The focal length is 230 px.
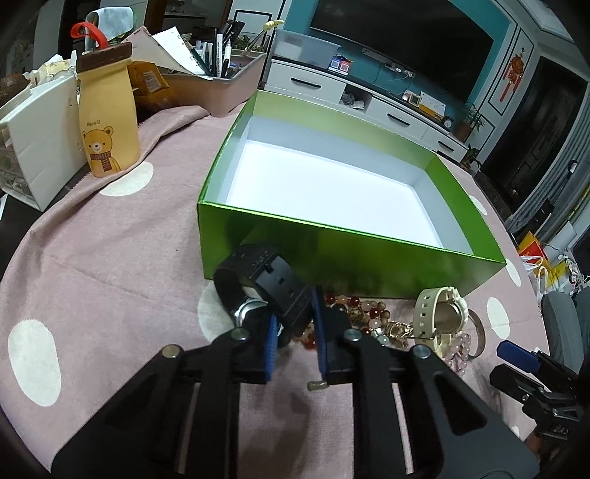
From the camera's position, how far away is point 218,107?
0.306 m

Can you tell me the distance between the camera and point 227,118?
315 millimetres

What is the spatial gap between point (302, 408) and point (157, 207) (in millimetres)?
196

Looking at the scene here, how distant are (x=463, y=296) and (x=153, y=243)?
31.7 cm

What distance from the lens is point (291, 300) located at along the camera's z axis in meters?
0.096

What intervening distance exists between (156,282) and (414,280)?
193 mm

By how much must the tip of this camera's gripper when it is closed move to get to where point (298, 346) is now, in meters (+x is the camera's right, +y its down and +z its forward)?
(0.003, 0.040, 0.008)

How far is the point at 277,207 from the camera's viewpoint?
21.2 cm

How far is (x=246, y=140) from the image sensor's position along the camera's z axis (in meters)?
0.267

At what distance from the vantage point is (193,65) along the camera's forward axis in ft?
0.771

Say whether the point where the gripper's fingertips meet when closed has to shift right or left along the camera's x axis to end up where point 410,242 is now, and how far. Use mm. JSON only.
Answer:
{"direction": "right", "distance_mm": 67}

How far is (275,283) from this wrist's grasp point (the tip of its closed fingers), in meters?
0.040

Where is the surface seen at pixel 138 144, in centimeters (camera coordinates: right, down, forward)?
(-18.1, -10.4, 20.1)

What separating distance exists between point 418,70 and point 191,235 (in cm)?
228.3

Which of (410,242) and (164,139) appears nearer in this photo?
(410,242)

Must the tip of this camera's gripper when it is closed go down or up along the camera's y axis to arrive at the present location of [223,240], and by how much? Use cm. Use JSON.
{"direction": "up", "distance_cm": 3.1}

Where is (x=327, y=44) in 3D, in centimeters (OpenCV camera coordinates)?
(23.7, -138.7, 121.2)

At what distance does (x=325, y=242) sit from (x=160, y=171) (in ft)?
0.638

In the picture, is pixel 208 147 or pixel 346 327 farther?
pixel 208 147

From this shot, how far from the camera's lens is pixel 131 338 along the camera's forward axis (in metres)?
0.106

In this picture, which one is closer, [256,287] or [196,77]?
[256,287]

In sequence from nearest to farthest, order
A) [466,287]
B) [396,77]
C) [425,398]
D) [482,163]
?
[425,398], [466,287], [396,77], [482,163]

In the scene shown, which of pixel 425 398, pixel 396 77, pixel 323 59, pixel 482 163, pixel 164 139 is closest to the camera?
pixel 425 398

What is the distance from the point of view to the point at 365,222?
0.775ft

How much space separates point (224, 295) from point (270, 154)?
0.194 metres

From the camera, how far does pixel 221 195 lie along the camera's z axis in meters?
0.161

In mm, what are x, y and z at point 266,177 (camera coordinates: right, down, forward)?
(-30, -60, 236)
